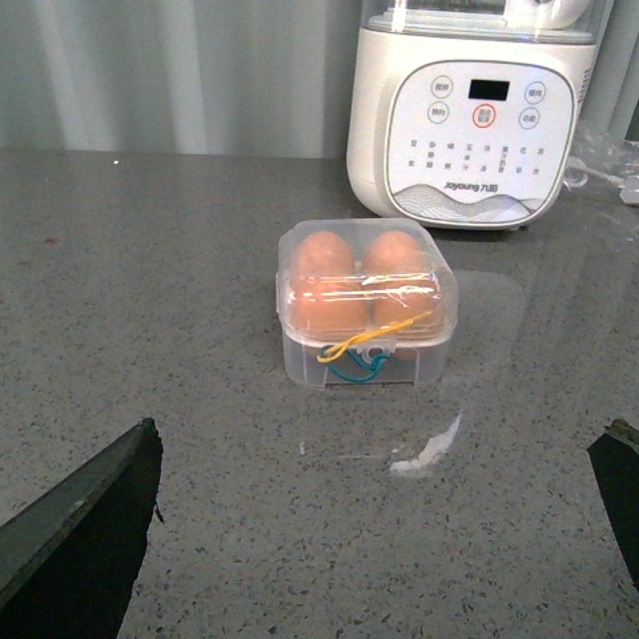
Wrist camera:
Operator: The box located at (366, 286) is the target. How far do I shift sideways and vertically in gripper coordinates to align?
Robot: Right by 1.1 centimetres, then down by 5.2 centimetres.
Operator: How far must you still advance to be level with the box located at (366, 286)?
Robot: 17.6 centimetres.
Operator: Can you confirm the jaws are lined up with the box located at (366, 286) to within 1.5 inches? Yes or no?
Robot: No.
